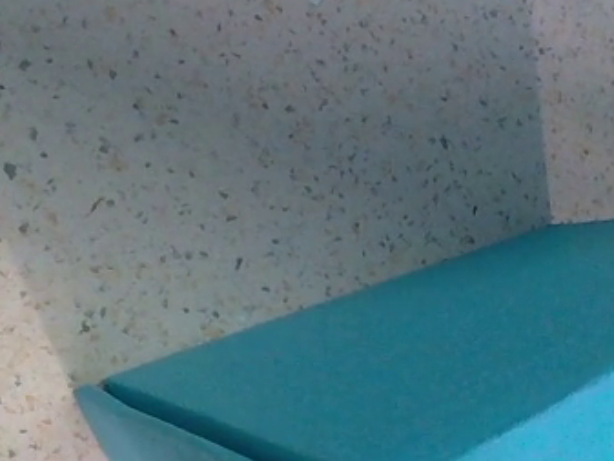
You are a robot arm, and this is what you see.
How far away does pixel (x=57, y=139) sit from the point where this was shot? 19.8 centimeters
Tell me the distance from the viewpoint to the box located at (x=521, y=348). 13.8 centimeters
Depth estimate for pixel (x=192, y=126), please. 22.0 centimeters
